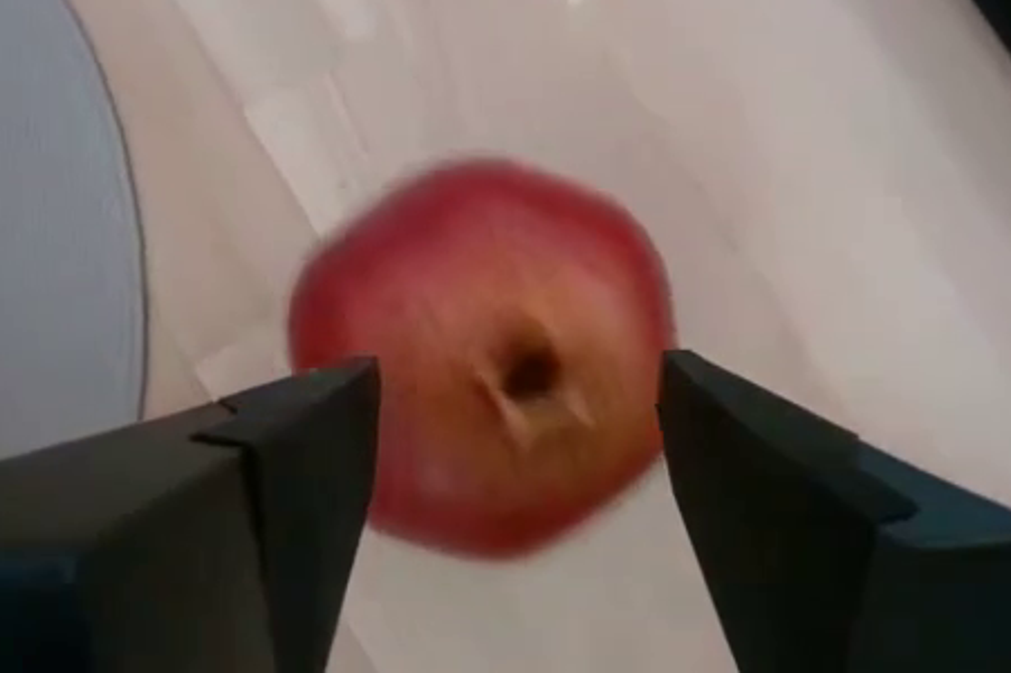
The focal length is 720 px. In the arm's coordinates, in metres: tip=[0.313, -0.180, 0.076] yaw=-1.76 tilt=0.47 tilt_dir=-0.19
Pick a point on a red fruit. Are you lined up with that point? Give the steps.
Red fruit: pixel (489, 283)
Where the gripper would land: (520, 384)
Offset right in the image ≈ -0.004 m
Offset up in the image ≈ 0.017 m
Image right, in the arm's axes = (cos(yaw), sin(yaw)) = (cos(-1.76), sin(-1.76)) = (-0.188, -0.982)
Image up, in the arm's axes = (-sin(yaw), cos(yaw)) = (0.982, -0.188)
Move = offset right * image right + offset up * image up = -0.004 * (-0.188, -0.982) + 0.017 * (0.982, -0.188) = (0.017, 0.001) m
Target = tip + move = (0.313, -0.180) + (0.017, 0.001) = (0.330, -0.179) m
Length of the move = sqrt(0.017^2 + 0.001^2) = 0.017 m
Lined up (within 0.02 m)? 0.017 < 0.02, so yes
